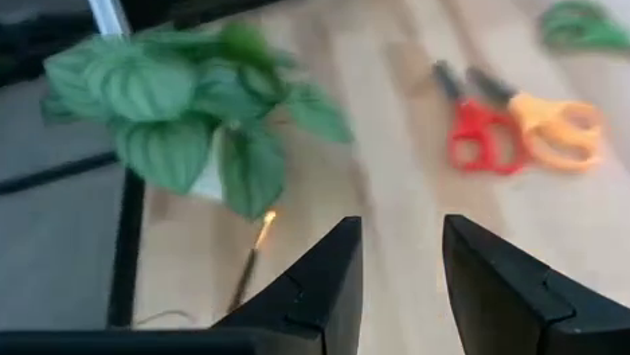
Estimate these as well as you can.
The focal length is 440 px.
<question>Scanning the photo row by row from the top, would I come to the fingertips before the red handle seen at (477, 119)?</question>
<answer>no</answer>
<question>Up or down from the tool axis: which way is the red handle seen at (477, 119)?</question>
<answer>down</answer>
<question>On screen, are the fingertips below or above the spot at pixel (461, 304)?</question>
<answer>above</answer>
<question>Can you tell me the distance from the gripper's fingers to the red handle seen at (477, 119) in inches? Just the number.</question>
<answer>10.0</answer>
